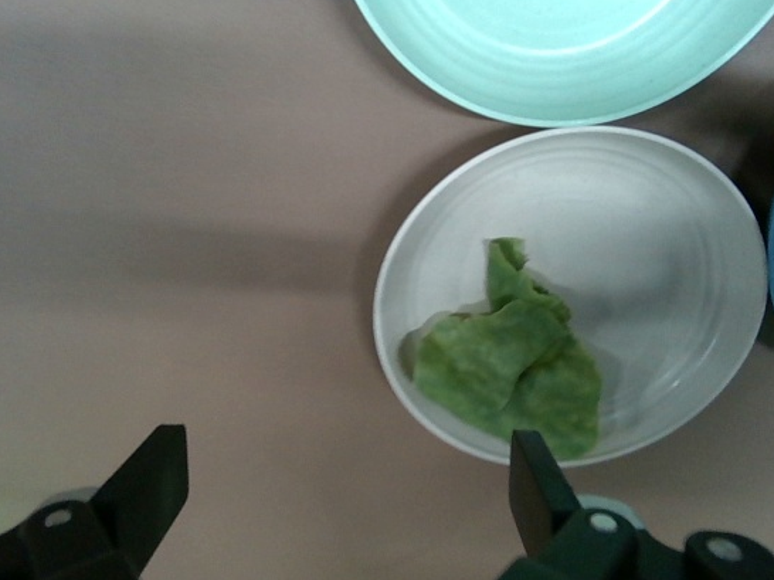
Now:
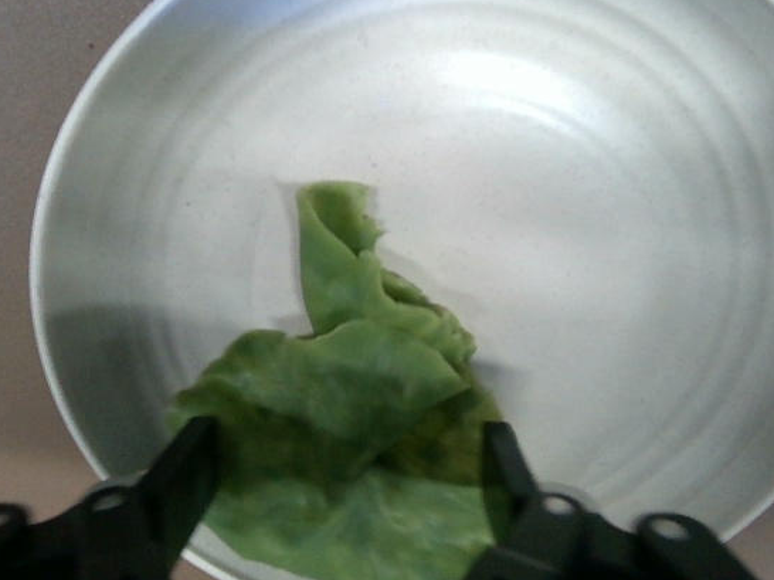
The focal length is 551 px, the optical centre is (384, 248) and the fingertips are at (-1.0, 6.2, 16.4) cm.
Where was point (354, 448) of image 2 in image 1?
[511, 367]
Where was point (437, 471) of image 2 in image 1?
[554, 377]
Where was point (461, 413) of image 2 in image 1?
[565, 349]
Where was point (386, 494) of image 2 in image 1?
[529, 390]
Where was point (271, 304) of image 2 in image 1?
[469, 297]
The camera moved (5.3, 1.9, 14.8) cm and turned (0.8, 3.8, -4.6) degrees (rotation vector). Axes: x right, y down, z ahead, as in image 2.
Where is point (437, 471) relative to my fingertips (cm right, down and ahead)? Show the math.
Same point in image 1: (554, 377)
Lens distortion: small
Corrected for the turn = (554, 377) rotated by (-0.8, -3.8, 4.6) degrees = (504, 394)
Shift in y = 394 − 471 = -77 px
Pixels from centre = 394 − 248 = 146 px
Depth = (focal length × move down − pixels from centre × move ahead) / shift = (551 × 1.9 − 146 × 14.8) / (-77) = (1046.9 − 2160.8) / (-77) = -1113.9 / (-77) = 14.5 cm
Right of the camera = (x − centre x) × depth / focal length = (437 − 384) × 14.5 / 551 = 1.4 cm
Down from the camera = (y − centre y) × depth / focal length = (471 − 248) × 14.5 / 551 = 5.9 cm
From the fingertips = (right, down, depth) − fingertips = (1.4, 5.9, 14.5) − (-1.0, 6.2, 16.4) = (2.4, -0.3, -1.9) cm
If I closed now, would that point be between the fingertips? maybe
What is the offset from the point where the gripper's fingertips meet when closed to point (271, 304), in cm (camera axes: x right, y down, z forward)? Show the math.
Same point in image 1: (469, 297)
Lens distortion: small
Corrected for the turn = (469, 297) rotated by (-0.8, -3.8, 4.6) degrees = (428, 310)
Shift in x = 428 − 271 = 157 px
Pixels from centre = 428 − 384 = 44 px
Depth = (focal length × move right − pixels from centre × move ahead) / shift = (551 × 5.3 − 44 × 14.8) / 157 = (2920.3 − 651.2) / 157 = 2269.1 / 157 = 14.5 cm
Right of the camera = (x − centre x) × depth / focal length = (271 − 384) × 14.5 / 551 = -3.0 cm
Down from the camera = (y − centre y) × depth / focal length = (304 − 248) × 14.5 / 551 = 1.5 cm
From the fingertips = (right, down, depth) − fingertips = (-3.0, 1.5, 14.5) − (-1.0, 6.2, 16.4) = (-2.0, -4.7, -1.9) cm
If I closed now, would that point be between the fingertips? no
